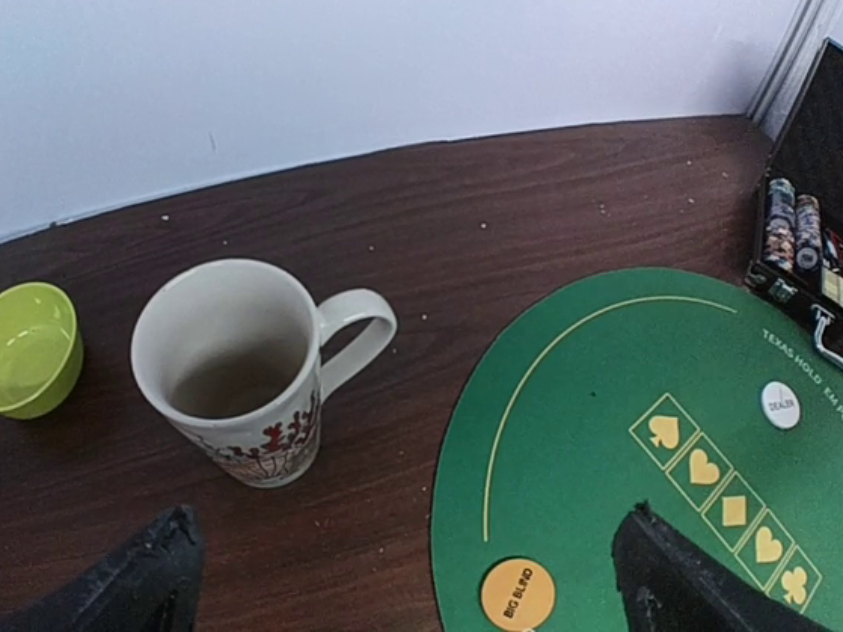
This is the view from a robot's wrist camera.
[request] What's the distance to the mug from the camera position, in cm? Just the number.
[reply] 28.1
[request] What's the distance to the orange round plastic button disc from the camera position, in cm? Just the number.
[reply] 27.6
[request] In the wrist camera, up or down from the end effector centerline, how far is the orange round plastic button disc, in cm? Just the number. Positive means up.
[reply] -20.8
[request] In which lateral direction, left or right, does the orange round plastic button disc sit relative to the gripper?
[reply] right
